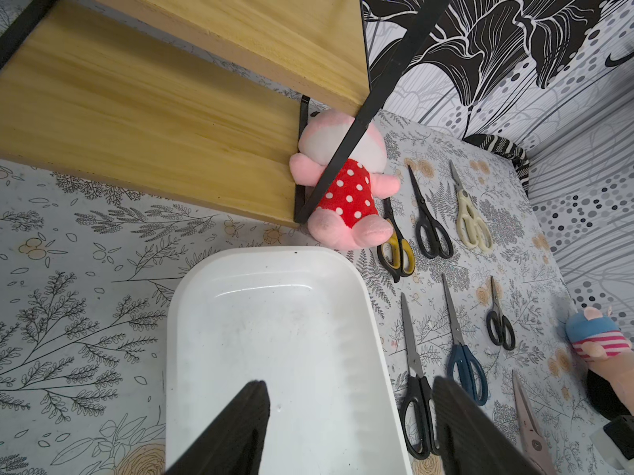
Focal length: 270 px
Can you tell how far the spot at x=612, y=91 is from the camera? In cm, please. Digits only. 53.9
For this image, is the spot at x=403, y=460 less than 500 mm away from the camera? Yes
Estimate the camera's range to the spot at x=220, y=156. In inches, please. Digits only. 12.7
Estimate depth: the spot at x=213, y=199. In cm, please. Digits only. 29.9
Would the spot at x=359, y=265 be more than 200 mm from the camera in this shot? Yes
